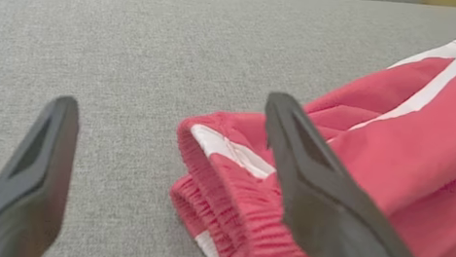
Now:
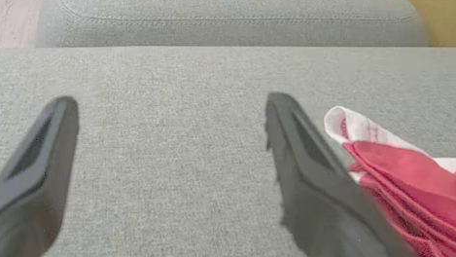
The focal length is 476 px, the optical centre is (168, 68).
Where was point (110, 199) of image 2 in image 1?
[85, 122]
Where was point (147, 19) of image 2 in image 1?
out of view
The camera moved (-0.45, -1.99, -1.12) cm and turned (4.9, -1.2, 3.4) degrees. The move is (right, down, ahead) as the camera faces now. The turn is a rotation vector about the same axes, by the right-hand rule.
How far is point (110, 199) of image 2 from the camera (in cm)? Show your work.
In image 1: (85, 122)
Lens distortion: small
With the camera's turn undone = (85, 122) rotated by (-4.9, 1.2, -3.4) degrees = (99, 168)
Parallax in y = 168 - 199 = -31 px
Pixels from centre = 168 - 68 = 100 px
Depth = (focal length * move down - pixels from centre * move ahead) / parallax = (476 * (-1.99) - 100 * (-1.12)) / (-31) = (-947.24 - (-112)) / (-31) = -835.24 / (-31) = 26.9 cm
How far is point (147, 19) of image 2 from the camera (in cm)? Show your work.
In image 1: out of view, so can't triangulate
Estimated depth ≈ 61.1 cm
